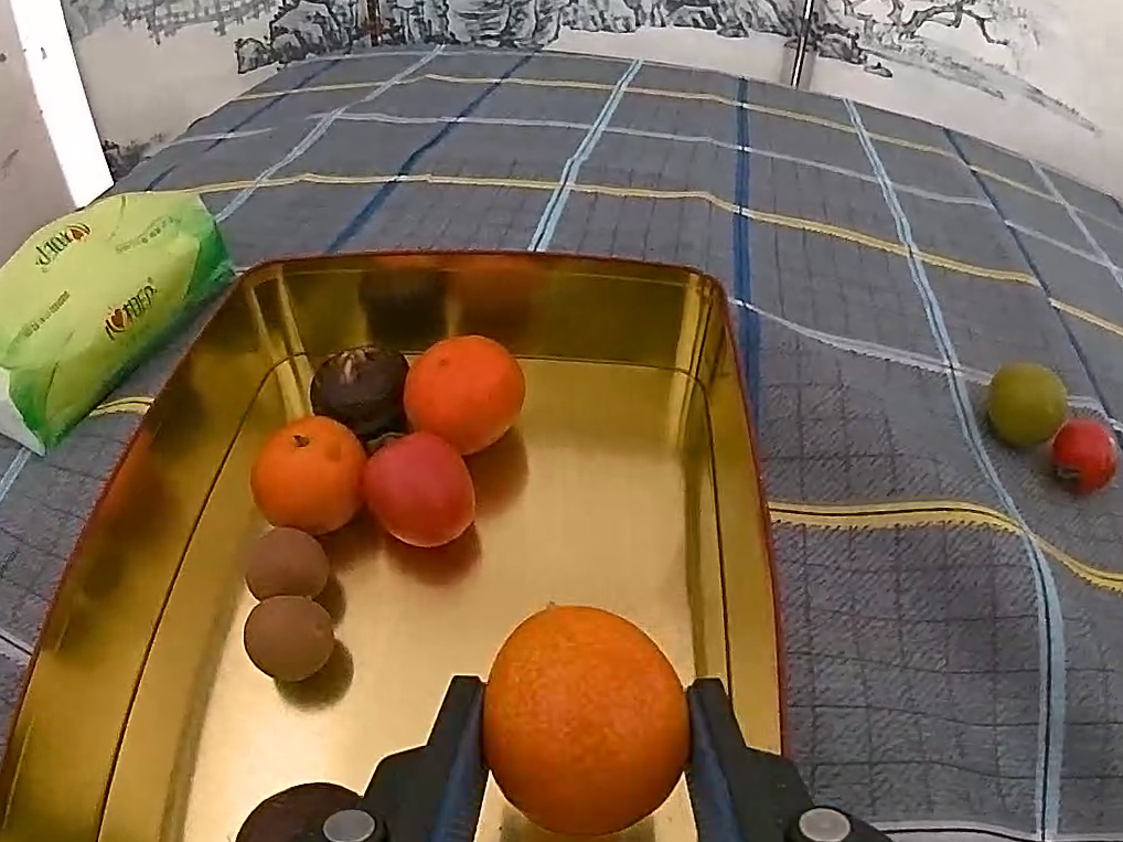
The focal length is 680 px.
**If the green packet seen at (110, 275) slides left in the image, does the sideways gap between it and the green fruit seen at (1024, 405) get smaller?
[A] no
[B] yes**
[A]

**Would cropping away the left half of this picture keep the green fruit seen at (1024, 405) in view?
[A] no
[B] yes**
[B]

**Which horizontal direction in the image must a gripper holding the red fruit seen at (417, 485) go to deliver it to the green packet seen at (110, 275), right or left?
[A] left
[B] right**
[A]

